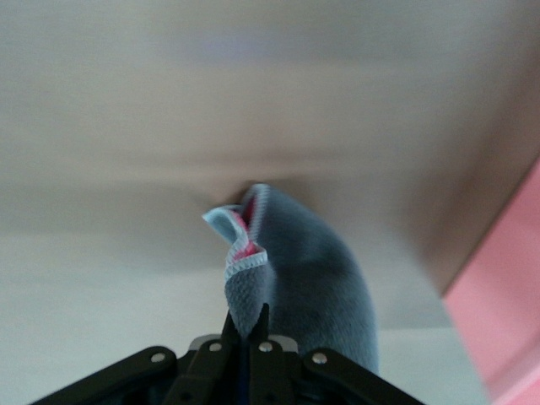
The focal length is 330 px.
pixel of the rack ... Not in the image
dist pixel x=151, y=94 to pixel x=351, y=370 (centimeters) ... 16.6
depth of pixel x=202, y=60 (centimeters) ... 17.3
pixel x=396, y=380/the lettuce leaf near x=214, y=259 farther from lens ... Not in the image
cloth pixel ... x=295, y=269
